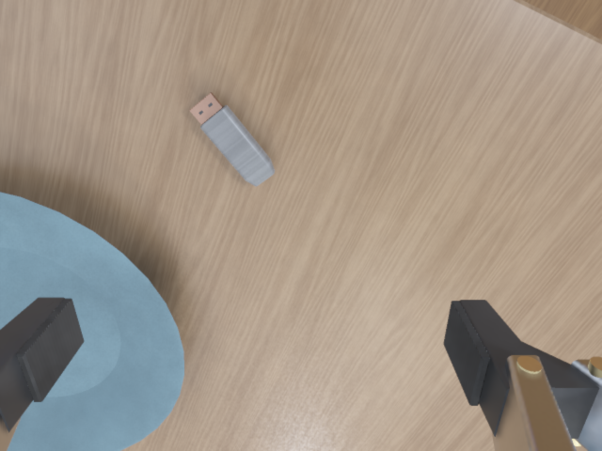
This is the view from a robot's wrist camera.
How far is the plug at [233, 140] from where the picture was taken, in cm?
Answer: 21.1 centimetres
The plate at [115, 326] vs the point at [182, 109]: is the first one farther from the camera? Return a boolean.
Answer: true
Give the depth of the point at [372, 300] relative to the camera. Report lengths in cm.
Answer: 26.7 centimetres
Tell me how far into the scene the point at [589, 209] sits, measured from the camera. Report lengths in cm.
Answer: 23.9 centimetres
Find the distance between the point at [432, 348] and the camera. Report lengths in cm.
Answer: 28.5 centimetres
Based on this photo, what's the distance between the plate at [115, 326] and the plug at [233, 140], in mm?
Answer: 151 millimetres
